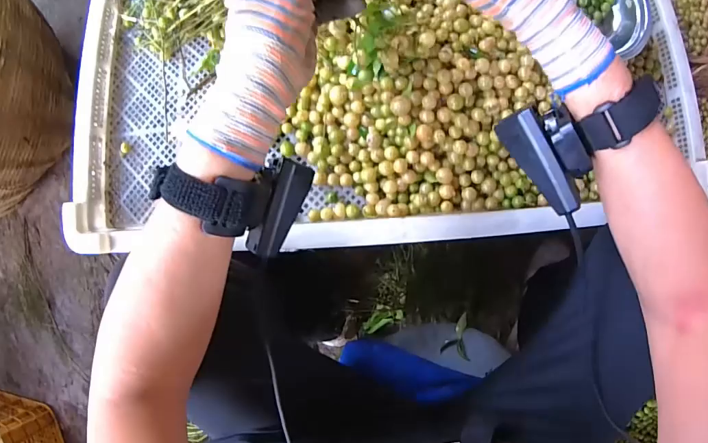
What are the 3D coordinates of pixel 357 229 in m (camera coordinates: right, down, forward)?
(0.003, 0.009, 0.430)

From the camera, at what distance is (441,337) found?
1.873ft

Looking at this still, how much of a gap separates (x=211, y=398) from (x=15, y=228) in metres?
0.88

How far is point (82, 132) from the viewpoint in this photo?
0.45m

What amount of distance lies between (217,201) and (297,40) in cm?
10.3

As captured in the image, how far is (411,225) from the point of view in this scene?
42.7 cm

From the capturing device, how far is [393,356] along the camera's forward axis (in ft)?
1.81

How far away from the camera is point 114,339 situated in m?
0.22

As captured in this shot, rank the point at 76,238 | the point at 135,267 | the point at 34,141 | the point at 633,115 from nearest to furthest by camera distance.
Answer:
the point at 633,115 → the point at 135,267 → the point at 76,238 → the point at 34,141

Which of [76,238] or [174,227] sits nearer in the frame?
[174,227]

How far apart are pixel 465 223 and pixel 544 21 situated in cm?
25.4

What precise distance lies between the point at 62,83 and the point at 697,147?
110.2cm

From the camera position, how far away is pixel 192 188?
0.741ft

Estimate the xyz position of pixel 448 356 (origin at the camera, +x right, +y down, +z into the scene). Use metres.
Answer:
(0.134, 0.194, 0.573)

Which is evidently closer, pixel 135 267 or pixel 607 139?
pixel 607 139

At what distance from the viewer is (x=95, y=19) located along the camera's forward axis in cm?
46.0

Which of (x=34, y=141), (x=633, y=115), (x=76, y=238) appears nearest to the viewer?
(x=633, y=115)

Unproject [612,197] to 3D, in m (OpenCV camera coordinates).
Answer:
(0.166, -0.012, 0.234)

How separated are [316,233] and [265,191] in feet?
0.55

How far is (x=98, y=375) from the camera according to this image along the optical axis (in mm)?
222

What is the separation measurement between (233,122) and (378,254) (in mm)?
540

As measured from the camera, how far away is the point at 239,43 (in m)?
0.21
